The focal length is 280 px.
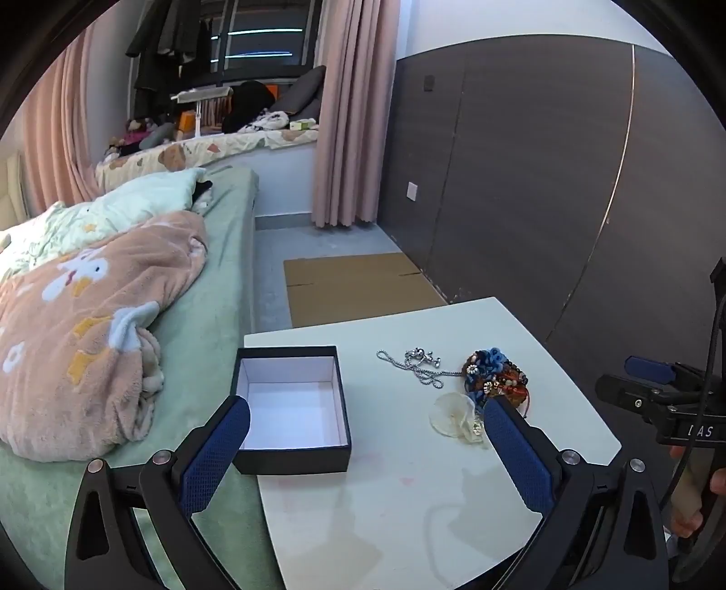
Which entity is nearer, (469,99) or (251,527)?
(251,527)

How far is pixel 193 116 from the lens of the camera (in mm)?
1114

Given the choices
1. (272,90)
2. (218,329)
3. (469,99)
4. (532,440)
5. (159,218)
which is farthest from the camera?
(272,90)

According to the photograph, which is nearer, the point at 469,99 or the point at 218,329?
the point at 218,329

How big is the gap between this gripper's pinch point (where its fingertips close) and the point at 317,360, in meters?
0.166

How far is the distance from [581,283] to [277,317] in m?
1.042

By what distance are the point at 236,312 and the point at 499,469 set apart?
16.87 inches

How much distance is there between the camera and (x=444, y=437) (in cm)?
27.5

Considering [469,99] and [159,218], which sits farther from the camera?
[469,99]

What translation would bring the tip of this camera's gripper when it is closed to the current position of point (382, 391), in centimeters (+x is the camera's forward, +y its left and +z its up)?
(18.7, -2.1, -5.4)

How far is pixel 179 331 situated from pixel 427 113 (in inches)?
54.13

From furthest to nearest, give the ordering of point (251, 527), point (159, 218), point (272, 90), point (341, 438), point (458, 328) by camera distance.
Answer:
point (272, 90) → point (159, 218) → point (458, 328) → point (341, 438) → point (251, 527)

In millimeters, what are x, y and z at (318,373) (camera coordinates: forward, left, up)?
(304, 52, -64)

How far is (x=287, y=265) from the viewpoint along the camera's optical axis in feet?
4.436

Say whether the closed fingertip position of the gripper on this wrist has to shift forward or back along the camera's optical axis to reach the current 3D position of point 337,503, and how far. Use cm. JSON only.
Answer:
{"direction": "forward", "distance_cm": 8.0}

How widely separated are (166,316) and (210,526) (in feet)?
1.091

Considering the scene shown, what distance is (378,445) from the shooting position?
26.3cm

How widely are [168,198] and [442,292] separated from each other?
1.156 meters

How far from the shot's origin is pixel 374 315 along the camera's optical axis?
3.660 ft

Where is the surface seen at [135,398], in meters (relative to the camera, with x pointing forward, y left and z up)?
(0.221, 0.253, -0.090)

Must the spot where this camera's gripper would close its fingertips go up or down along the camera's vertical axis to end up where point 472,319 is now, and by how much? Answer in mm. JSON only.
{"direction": "up", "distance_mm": 29}

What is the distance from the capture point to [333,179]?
4.833ft

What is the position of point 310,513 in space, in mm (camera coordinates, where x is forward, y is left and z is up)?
(199, 48, -174)

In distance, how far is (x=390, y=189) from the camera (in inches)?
62.62

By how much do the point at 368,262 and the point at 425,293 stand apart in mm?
358

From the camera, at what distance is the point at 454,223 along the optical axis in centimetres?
109.2

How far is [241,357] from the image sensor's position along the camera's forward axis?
26.8 cm
